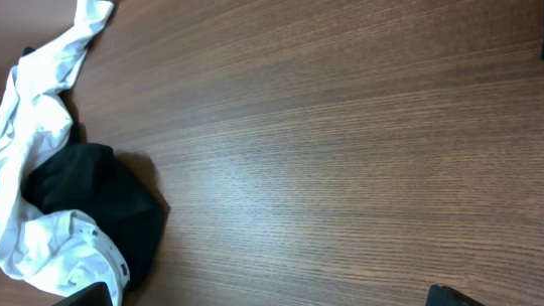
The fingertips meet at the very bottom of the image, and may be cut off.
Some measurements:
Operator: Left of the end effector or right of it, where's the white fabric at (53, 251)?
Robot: left
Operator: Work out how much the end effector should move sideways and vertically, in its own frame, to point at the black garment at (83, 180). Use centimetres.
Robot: left by 22.6 cm, down by 8.6 cm
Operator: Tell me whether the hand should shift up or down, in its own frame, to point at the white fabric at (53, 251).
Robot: down
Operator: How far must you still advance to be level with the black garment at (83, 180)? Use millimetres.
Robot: roughly 270 mm
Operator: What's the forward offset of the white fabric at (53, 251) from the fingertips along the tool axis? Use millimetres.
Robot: roughly 221 mm
